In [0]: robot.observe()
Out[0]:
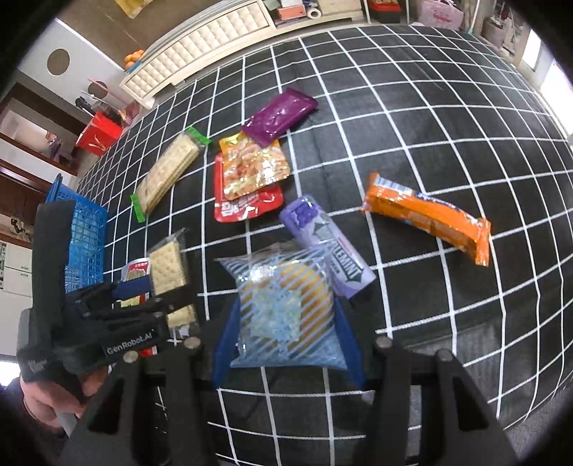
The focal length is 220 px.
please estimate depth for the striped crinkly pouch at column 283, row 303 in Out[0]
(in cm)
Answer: Approximately 10.7 centimeters.
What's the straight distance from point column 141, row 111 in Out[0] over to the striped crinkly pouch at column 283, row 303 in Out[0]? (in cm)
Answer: Approximately 215.4 centimeters.
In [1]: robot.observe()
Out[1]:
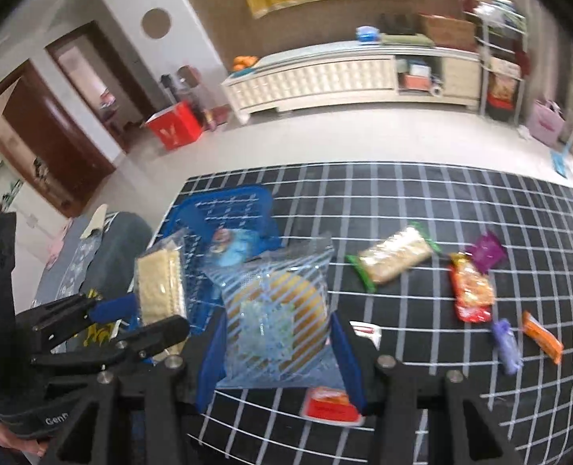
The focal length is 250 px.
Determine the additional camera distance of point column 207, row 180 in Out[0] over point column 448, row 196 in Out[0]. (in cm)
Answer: Approximately 8.2 centimeters.
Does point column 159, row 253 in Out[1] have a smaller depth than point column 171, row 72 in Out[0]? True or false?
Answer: True.
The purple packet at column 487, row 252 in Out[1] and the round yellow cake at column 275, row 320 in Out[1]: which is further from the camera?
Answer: The purple packet.
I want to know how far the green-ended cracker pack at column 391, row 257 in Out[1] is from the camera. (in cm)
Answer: Approximately 33.7 centimeters.
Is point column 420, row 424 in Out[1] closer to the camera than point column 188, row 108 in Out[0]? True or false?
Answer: True.
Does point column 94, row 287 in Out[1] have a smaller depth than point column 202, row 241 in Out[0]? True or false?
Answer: False.
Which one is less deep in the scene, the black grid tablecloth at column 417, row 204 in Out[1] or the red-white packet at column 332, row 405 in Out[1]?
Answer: The red-white packet.
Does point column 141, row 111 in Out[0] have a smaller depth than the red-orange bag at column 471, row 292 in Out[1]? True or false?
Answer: False.
